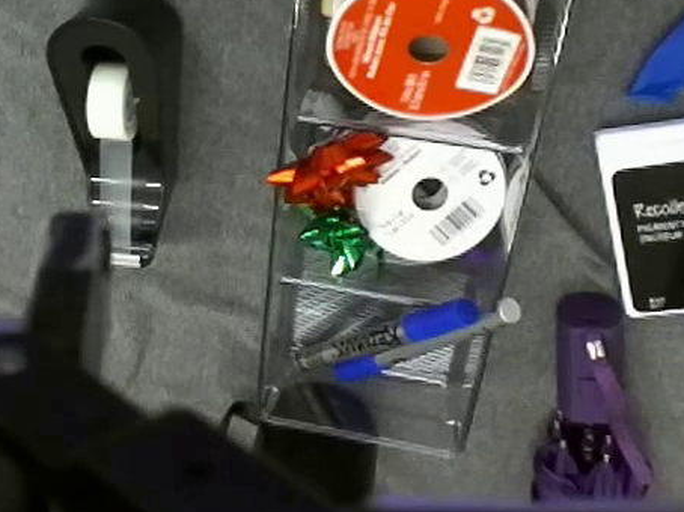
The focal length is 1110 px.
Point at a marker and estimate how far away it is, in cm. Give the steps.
Position in the image: (359, 369)
Endpoints: (335, 377), (519, 306)
Span in the image = sqrt((519 - 335)^2 + (377 - 306)^2) = 197 px
Real span ≈ 12.6 cm
Depth = focal length * real span / span in the image = 1110 * 12.6 / 197 = 71.0 cm
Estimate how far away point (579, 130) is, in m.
0.605
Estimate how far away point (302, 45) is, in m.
0.607
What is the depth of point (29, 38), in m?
0.651
